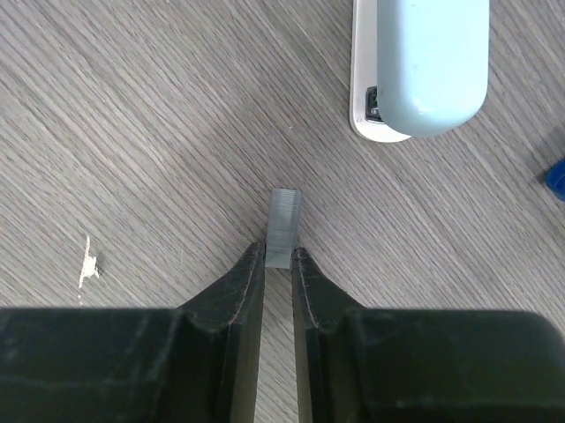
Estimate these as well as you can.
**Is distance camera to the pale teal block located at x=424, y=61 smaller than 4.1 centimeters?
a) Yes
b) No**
b)

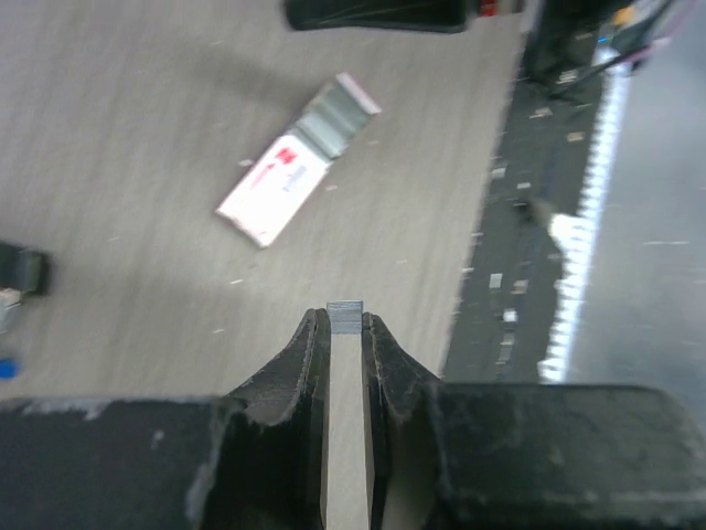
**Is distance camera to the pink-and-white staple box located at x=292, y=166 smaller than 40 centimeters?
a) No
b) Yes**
b)

